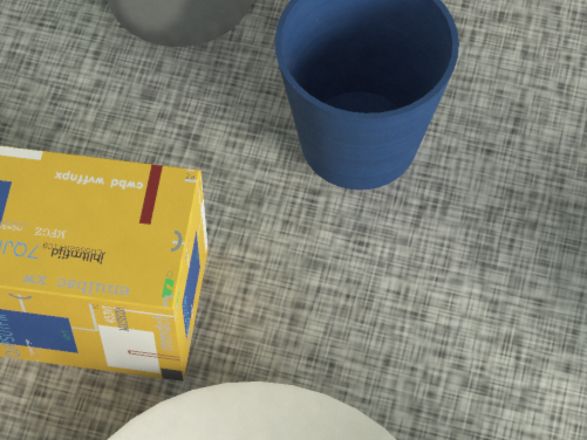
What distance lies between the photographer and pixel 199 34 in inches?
32.44

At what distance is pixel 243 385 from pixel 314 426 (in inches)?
1.46

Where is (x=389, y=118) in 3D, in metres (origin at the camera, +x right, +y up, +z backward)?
(0.043, 0.046, -0.711)

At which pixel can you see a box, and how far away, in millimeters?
(48, 256), 681 millimeters

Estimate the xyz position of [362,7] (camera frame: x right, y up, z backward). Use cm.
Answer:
(3.3, 10.3, -76.5)

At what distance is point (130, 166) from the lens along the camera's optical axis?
2.309ft

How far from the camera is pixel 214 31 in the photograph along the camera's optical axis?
0.827 meters

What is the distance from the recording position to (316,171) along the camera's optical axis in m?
0.789

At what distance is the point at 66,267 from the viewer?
2.228ft

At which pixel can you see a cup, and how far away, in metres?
(364,69), 0.799 metres

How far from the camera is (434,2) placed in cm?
74.0

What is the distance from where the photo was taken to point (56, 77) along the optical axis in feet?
2.694

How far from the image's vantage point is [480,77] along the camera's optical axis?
822 mm

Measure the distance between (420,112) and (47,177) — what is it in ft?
0.562
